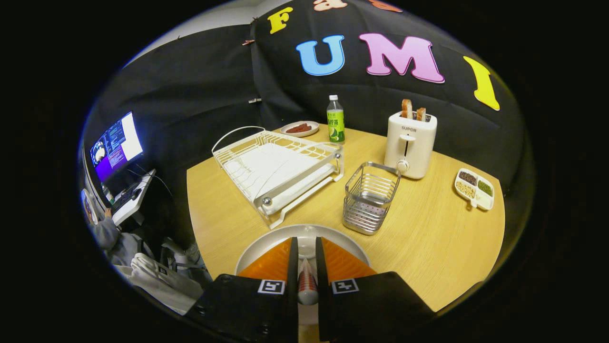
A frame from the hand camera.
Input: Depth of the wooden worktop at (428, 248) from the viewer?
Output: 7 in
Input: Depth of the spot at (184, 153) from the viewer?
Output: 33 in
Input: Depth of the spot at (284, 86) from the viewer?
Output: 35 in
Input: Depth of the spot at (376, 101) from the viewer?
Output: 23 in
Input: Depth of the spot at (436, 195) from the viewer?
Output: 11 in
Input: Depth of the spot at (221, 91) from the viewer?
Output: 32 in
